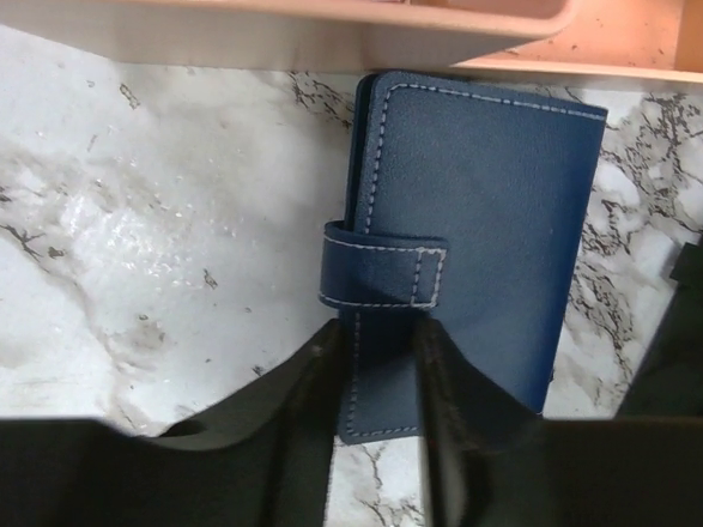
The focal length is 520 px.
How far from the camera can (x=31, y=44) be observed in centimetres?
13.8

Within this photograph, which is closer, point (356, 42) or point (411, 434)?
point (356, 42)

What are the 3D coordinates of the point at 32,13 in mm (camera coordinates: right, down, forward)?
(-42, -33, 73)

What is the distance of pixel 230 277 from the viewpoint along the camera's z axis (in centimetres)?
16.0

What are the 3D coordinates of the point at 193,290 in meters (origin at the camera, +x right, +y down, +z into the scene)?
(-0.046, 0.008, 0.159)

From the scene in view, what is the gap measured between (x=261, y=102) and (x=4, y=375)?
0.108 meters

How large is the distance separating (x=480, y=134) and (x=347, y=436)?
0.092m

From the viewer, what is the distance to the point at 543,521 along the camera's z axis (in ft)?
0.108

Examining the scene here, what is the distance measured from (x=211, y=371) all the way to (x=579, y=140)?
130mm

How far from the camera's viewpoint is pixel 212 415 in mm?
82

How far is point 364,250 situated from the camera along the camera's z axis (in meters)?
0.133

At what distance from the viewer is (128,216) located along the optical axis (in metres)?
0.152

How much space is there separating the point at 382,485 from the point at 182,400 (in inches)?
3.01

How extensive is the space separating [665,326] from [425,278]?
10.7 cm

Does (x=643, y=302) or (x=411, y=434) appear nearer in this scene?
(x=411, y=434)

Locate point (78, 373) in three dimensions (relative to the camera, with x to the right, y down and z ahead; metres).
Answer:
(-0.080, 0.032, 0.162)

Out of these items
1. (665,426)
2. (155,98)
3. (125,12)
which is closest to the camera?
(665,426)

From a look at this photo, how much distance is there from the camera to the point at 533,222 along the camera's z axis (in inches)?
5.67

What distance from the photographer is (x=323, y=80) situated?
0.487 ft

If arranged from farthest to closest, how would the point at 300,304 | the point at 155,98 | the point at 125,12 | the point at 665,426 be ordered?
1. the point at 300,304
2. the point at 155,98
3. the point at 125,12
4. the point at 665,426

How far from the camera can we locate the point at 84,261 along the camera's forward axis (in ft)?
0.503

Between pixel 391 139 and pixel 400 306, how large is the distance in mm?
44
